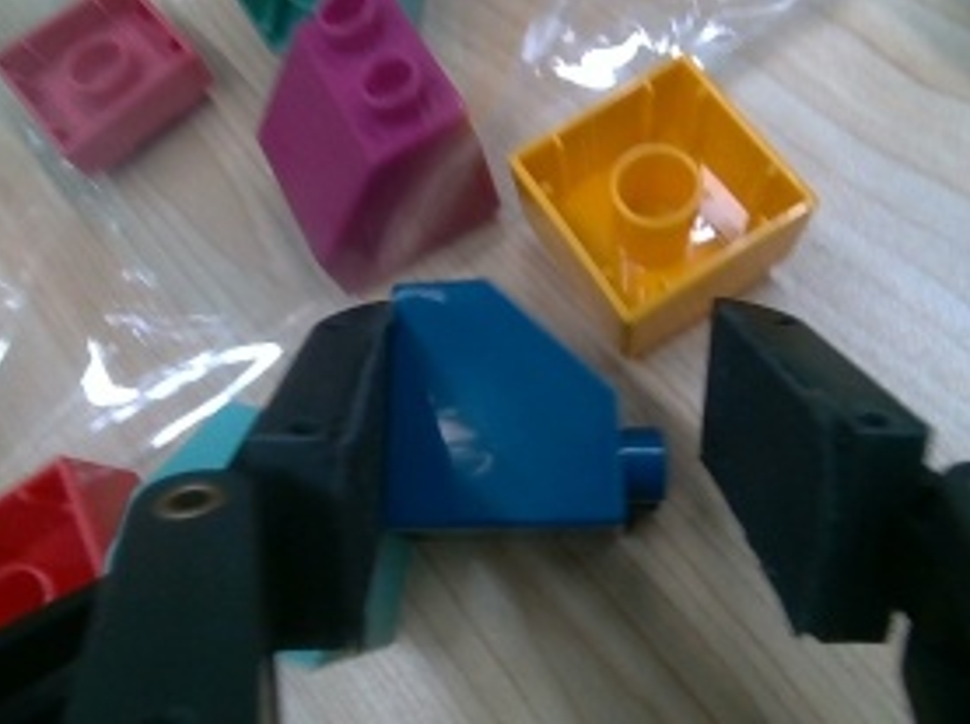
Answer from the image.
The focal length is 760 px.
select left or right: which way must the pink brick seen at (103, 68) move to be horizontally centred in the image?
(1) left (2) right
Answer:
(2)
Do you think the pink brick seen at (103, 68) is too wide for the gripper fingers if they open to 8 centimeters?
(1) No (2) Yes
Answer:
(1)
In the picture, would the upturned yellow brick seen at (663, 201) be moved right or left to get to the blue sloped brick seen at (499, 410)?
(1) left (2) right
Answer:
(1)
